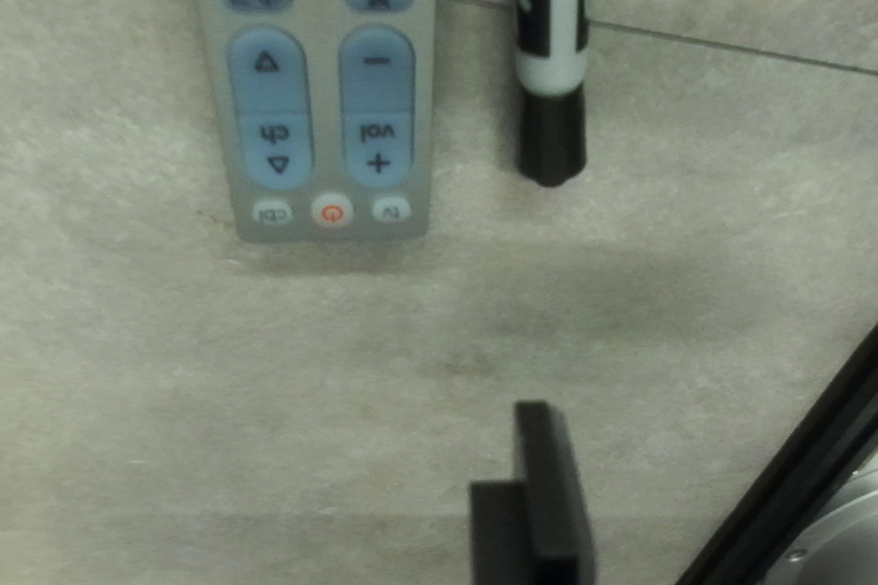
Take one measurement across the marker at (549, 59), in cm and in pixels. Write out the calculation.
True size ≈ 1.6 cm
Opposite edges: (516, 60), (586, 59)
Apparent size = sqrt((586 - 516)^2 + (60 - 59)^2) = 70 px
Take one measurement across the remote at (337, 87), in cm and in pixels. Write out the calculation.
True size ≈ 4.6 cm
Opposite edges: (213, 87), (431, 87)
Apparent size = 431 - 213 = 218 px
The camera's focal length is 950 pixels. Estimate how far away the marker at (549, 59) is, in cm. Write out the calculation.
Depth = focal length * true size / apparent size = 950 * 1.6 / 70 = 21.7 cm
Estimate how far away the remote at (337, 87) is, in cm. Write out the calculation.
Depth = focal length * true size / apparent size = 950 * 4.6 / 218 = 20.0 cm
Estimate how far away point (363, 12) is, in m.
0.188
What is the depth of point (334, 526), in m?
0.367
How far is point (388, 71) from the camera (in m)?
0.199
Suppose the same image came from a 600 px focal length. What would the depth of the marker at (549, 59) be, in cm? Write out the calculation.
Depth = focal length * true size / apparent size = 600 * 1.6 / 70 = 13.7 cm
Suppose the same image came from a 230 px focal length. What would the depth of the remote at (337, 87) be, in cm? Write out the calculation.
Depth = focal length * true size / apparent size = 230 * 4.6 / 218 = 4.9 cm
